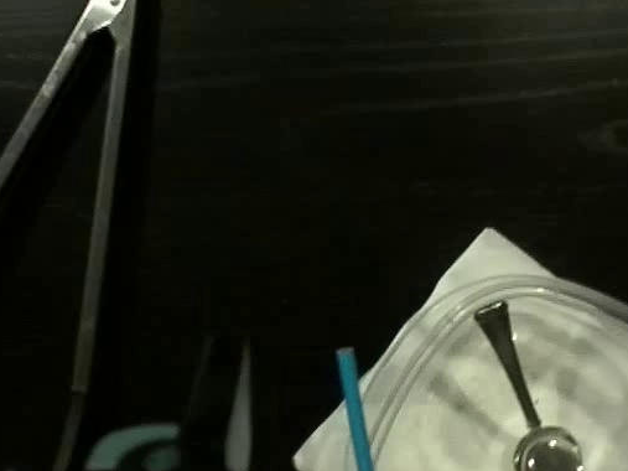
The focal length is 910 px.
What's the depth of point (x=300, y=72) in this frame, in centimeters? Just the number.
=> 46.6
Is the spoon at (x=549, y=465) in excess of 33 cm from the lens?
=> Yes
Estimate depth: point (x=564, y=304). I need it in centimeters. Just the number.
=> 46.1
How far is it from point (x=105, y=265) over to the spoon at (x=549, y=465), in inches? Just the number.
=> 10.1
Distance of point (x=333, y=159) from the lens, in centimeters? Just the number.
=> 47.0
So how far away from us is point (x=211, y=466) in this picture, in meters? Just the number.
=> 0.117
